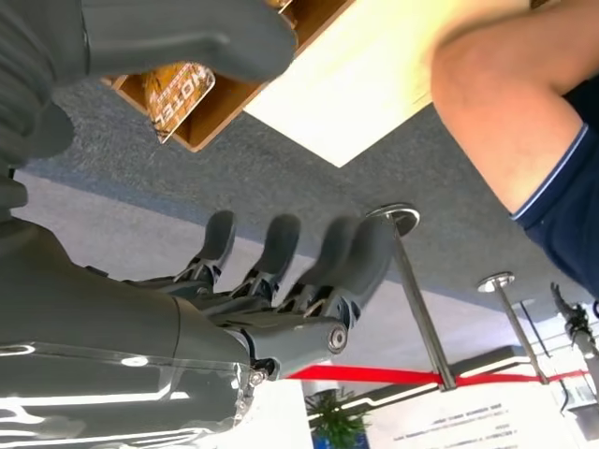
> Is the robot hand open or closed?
It is open.
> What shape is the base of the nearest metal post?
The base of the nearest metal post is round.
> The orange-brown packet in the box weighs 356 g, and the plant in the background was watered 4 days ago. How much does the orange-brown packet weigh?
The orange-brown packet weighs 356 g.
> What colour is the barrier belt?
Bright red.
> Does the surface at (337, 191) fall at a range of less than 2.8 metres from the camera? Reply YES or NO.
YES
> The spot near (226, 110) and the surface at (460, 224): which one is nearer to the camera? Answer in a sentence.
The spot near (226, 110) is the nearer one.
